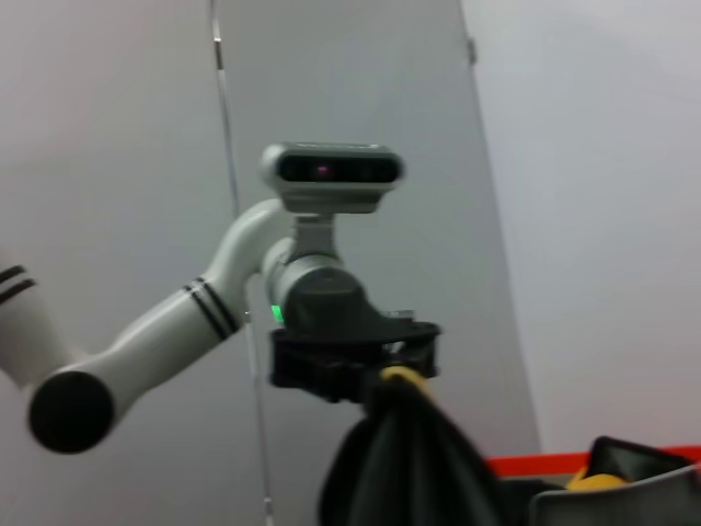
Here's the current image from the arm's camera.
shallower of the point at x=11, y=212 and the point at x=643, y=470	point at x=643, y=470
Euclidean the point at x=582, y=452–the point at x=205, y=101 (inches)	27.5
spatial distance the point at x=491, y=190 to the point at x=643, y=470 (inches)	18.2
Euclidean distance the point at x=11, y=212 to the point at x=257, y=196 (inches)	12.0
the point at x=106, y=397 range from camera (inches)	20.5
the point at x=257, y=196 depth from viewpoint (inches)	36.1
